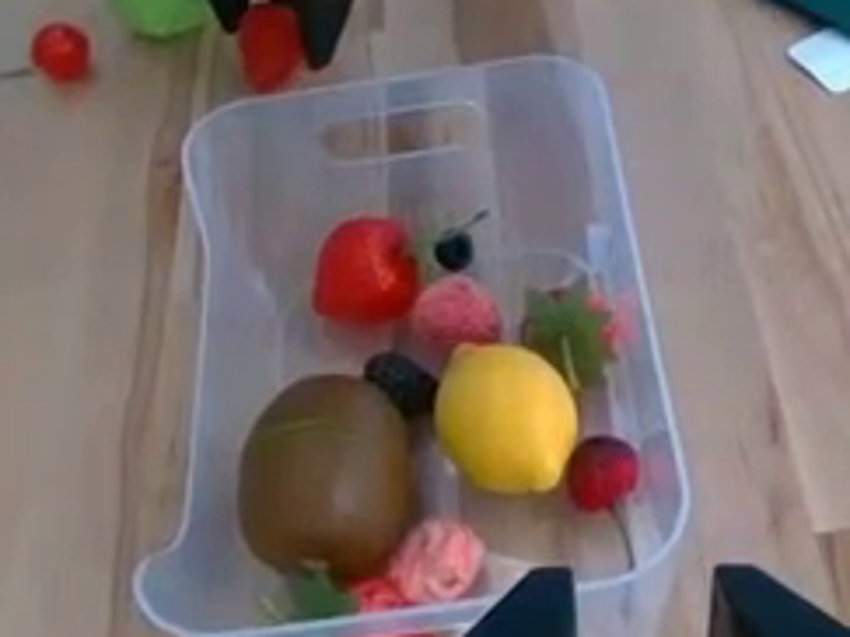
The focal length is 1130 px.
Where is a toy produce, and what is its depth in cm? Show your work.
Pixel: (323, 502)
Edges: (327, 376), (327, 568)
Span in pixels = 568 - 376 = 192 px
Physical span ≈ 6.1 cm
Distance from the camera = focal length · physical span / span in pixels = 1130 · 6.1 / 192 = 35.9 cm
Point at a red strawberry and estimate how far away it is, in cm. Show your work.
Pixel: (369, 264)
Edges: (365, 218), (365, 323)
Span in pixels = 323 - 218 = 105 px
Physical span ≈ 3.8 cm
Distance from the camera = focal length · physical span / span in pixels = 1130 · 3.8 / 105 = 40.9 cm
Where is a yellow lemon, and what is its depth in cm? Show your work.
Pixel: (501, 400)
Edges: (505, 344), (505, 491)
Span in pixels = 491 - 344 = 147 px
Physical span ≈ 4.6 cm
Distance from the camera = focal length · physical span / span in pixels = 1130 · 4.6 / 147 = 35.4 cm
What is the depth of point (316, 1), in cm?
45.0
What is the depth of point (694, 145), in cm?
47.0
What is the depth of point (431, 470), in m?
0.387
